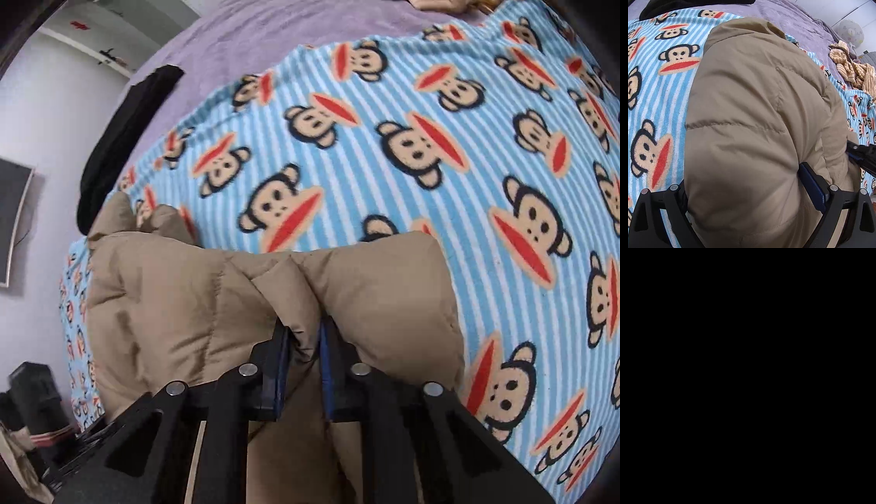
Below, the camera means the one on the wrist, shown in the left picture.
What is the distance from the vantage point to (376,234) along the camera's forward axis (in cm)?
17.3

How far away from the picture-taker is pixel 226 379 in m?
0.070

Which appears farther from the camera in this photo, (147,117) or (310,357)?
(147,117)

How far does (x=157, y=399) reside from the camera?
5.8cm

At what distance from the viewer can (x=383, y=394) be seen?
0.063 m

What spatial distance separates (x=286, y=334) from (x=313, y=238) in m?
0.100

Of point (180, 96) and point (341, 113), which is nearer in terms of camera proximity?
point (341, 113)

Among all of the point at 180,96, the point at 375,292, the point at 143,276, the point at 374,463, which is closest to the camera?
the point at 374,463

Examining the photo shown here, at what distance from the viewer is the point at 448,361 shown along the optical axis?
0.321 feet

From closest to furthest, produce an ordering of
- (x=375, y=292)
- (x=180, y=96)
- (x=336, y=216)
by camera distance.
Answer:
(x=375, y=292), (x=336, y=216), (x=180, y=96)

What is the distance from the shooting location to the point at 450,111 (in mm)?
163

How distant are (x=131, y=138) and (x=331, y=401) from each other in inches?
24.51

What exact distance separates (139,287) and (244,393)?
0.116m

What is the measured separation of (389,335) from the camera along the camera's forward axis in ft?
0.336

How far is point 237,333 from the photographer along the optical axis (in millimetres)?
118

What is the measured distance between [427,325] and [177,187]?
31.3 cm

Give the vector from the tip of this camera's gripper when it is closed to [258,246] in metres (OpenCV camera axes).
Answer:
(-0.041, -0.053, 0.078)

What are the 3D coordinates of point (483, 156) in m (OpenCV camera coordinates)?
(0.155, -0.094, 0.145)

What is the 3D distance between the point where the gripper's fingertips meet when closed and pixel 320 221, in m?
0.093

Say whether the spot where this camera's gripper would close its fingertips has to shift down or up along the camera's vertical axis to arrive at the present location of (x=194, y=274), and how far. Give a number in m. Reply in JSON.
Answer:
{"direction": "up", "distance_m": 0.031}

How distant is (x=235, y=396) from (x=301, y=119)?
0.253 meters

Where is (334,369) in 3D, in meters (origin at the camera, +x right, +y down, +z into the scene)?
(0.011, 0.037, 0.078)

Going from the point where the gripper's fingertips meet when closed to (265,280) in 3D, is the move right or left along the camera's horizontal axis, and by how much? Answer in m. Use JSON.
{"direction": "left", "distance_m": 0.020}

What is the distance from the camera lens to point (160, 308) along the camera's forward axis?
122 mm

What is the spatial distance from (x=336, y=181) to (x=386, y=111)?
99 mm

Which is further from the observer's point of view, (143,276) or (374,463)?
(143,276)

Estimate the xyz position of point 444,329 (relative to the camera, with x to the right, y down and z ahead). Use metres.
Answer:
(0.068, 0.031, 0.098)
